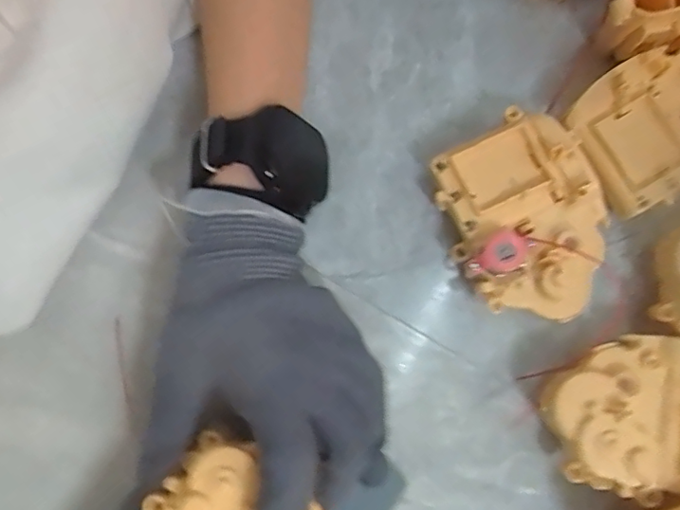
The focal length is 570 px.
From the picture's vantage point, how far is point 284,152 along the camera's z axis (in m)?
0.264

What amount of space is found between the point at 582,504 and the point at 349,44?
271mm

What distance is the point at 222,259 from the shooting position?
0.250 metres

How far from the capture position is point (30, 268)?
0.275 m

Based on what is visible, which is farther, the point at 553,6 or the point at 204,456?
the point at 553,6

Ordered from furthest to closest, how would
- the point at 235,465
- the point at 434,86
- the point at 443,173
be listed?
the point at 434,86 → the point at 443,173 → the point at 235,465

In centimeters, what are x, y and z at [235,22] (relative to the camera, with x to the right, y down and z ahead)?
(-5.0, -11.1, 27.4)

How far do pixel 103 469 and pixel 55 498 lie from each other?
0.088ft

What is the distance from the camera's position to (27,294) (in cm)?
27.8

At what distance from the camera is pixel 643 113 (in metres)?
0.285

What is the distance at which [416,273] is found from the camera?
0.300 m

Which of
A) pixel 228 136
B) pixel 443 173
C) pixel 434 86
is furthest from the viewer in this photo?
pixel 434 86

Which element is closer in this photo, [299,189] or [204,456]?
[204,456]

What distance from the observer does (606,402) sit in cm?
25.2

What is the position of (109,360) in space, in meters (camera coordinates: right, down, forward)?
(-0.118, 0.054, 0.297)

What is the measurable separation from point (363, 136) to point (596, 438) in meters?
0.187

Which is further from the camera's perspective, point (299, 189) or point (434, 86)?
point (434, 86)

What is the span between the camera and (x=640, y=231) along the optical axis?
0.968ft

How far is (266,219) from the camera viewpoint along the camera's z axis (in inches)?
10.16

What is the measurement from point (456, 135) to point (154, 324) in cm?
18.8

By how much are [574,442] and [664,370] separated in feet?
0.174

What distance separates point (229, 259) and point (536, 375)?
161 millimetres

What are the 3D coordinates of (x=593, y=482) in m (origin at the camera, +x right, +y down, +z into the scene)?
(0.114, 0.103, 0.253)
